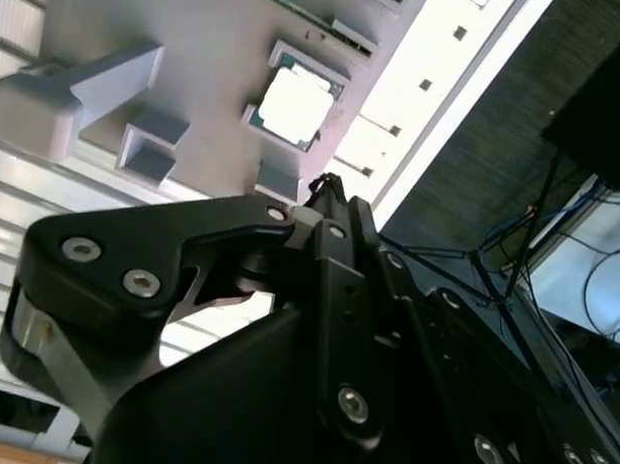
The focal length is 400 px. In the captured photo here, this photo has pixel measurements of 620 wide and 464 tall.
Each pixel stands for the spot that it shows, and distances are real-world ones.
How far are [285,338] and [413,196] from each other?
1.25 meters

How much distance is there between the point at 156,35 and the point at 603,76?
121.3 centimetres

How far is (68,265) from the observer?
70 millimetres

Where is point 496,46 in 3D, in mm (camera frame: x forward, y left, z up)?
(278, -131, 130)

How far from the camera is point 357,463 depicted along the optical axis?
63mm

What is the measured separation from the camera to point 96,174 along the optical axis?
1.098 feet

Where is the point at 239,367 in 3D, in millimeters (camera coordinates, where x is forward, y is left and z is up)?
(71, 12, -24)

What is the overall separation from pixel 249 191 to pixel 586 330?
1.67 m

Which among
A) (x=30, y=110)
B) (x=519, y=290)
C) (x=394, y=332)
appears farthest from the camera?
(x=519, y=290)

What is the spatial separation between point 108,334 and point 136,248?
1.8 centimetres

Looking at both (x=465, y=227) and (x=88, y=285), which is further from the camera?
(x=465, y=227)

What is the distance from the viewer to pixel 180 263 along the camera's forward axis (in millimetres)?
84

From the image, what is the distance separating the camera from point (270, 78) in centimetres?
28.6

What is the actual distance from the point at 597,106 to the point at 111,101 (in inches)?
48.17

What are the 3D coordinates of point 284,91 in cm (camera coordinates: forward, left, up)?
(27.5, 1.7, 9.6)

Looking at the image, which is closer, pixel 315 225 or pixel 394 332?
pixel 394 332

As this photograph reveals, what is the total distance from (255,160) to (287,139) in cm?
3.9

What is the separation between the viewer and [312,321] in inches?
3.39

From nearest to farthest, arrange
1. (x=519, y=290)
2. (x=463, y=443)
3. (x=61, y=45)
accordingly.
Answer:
1. (x=463, y=443)
2. (x=61, y=45)
3. (x=519, y=290)

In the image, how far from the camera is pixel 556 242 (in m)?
1.20

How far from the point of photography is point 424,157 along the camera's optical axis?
0.32 m

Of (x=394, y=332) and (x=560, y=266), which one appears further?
(x=560, y=266)

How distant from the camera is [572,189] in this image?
1218 mm
